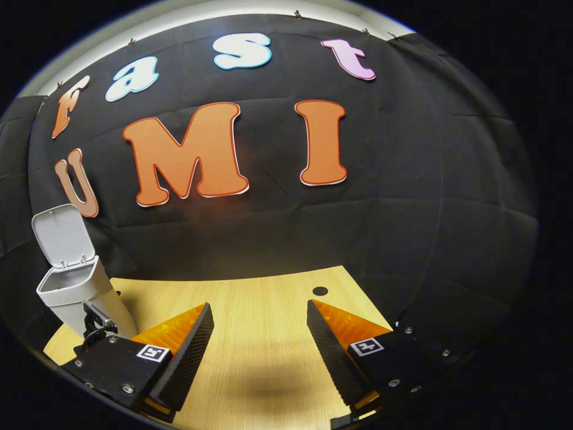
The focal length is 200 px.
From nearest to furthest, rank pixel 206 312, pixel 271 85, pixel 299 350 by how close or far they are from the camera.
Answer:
pixel 206 312 → pixel 299 350 → pixel 271 85

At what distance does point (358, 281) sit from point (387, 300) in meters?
0.293

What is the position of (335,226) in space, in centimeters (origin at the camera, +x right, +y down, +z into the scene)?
(17.7, 4.5, 66.9)

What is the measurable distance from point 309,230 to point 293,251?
103 millimetres

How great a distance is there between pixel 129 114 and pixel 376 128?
83.5cm

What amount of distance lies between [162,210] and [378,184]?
74.9cm

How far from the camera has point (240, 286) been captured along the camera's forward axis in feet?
2.002

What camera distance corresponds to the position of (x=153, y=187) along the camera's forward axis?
463mm

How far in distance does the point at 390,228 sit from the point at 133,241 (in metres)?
0.978

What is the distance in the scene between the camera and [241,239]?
60.1cm

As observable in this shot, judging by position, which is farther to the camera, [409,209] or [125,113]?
[409,209]

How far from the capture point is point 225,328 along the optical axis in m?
0.413

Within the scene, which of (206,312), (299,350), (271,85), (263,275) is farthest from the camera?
(263,275)

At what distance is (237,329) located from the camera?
415 mm

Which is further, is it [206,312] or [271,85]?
[271,85]

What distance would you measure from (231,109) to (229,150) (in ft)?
0.457

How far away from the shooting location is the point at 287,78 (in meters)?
0.463

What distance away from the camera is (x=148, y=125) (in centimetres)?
39.1

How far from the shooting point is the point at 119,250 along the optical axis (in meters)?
0.504

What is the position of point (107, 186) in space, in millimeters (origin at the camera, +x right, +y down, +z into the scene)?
(-574, -115, 415)

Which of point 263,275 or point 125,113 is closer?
point 125,113

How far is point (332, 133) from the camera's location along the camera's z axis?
1.796ft

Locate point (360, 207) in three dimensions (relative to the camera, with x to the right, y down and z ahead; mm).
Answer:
(273, -32, 665)
